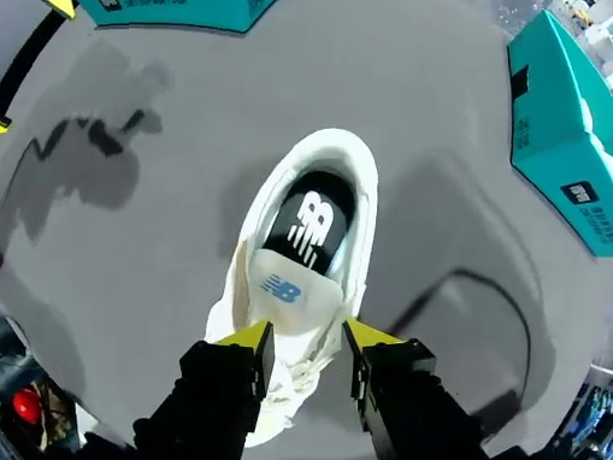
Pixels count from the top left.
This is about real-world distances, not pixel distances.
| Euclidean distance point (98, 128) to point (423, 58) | 17.8 inches |
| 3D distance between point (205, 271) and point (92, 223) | 6.7 inches |
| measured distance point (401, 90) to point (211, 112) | 8.8 inches |
